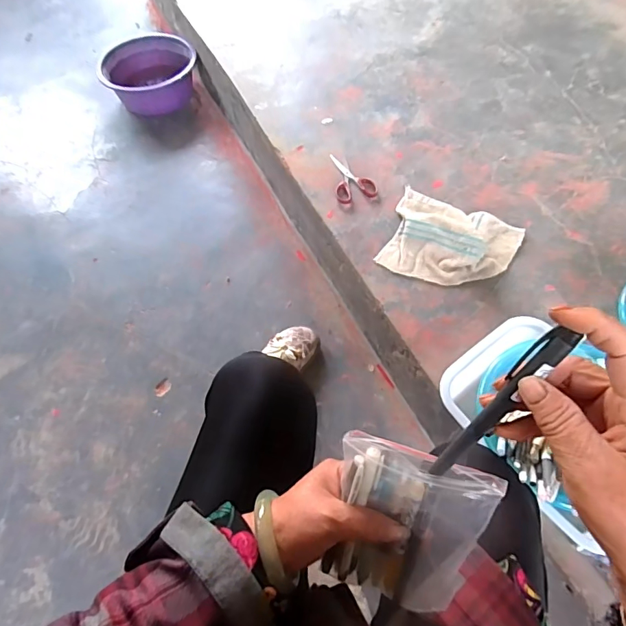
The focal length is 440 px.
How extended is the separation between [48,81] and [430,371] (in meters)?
1.504

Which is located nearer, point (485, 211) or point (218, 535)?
point (218, 535)

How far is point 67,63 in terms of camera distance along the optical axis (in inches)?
58.67

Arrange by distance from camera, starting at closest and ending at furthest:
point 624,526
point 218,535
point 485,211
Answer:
point 624,526 → point 218,535 → point 485,211

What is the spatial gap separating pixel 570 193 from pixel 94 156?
120.5cm

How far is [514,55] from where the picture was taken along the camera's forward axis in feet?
3.790

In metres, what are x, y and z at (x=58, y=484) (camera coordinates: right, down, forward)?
(-0.472, 0.319, 0.826)

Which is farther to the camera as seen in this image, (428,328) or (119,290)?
(119,290)

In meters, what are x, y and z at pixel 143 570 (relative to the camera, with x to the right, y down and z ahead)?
(-0.126, 0.191, 0.331)

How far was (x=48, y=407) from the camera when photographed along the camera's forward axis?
89.8cm

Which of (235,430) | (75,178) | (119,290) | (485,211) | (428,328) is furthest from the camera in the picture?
(75,178)

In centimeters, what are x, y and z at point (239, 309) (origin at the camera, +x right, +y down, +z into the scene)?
(-16.5, -0.7, 99.3)

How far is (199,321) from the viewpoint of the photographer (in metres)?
0.984

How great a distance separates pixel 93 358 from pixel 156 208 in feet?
1.472

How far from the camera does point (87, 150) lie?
125.3 cm

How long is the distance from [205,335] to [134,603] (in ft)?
2.254

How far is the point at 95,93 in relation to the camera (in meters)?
1.402

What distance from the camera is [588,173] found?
93.1 centimetres

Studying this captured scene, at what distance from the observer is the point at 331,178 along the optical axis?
0.943 meters

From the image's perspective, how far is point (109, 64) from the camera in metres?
1.359

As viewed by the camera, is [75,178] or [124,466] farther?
[75,178]

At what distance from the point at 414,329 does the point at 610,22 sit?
1.170m

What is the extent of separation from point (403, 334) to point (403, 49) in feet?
2.814
